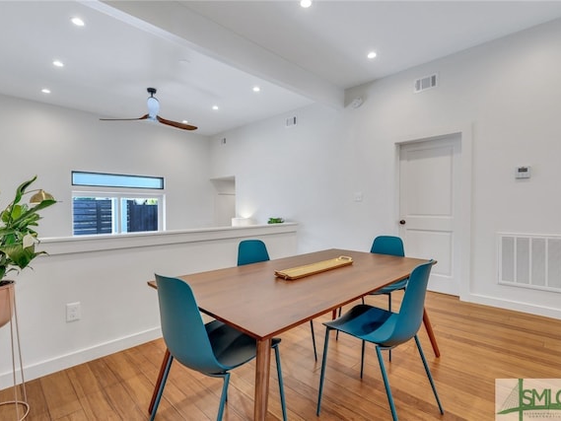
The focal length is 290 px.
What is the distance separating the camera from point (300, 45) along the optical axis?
3245 mm

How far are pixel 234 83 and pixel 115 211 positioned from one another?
3.74m

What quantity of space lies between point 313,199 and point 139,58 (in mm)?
3130

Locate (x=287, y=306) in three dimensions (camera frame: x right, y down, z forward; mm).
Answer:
(31, 428, 1289)

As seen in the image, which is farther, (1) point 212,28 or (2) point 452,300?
(2) point 452,300

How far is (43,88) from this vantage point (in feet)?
13.8

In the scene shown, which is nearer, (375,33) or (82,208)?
(375,33)

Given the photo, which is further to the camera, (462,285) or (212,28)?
(462,285)

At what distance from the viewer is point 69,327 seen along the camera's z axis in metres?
2.07

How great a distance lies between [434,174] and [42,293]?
4.15 metres

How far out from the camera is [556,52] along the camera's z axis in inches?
111

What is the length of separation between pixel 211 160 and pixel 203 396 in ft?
19.5

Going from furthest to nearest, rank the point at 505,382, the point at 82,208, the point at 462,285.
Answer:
the point at 82,208 > the point at 462,285 > the point at 505,382

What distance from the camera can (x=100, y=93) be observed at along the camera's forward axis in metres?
4.39

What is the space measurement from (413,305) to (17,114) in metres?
6.06

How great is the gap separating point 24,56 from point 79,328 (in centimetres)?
325

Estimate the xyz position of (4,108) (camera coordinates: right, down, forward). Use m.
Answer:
(-4.25, -1.56, 4.44)

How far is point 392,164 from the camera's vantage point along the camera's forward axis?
393cm

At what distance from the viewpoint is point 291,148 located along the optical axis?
526 cm

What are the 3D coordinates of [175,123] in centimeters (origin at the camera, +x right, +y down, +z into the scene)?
(-156, -129, 427)

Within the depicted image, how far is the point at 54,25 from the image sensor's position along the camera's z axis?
9.01 feet

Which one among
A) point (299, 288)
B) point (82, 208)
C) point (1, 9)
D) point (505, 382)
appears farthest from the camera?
point (82, 208)

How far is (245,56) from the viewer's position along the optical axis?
10.2 feet
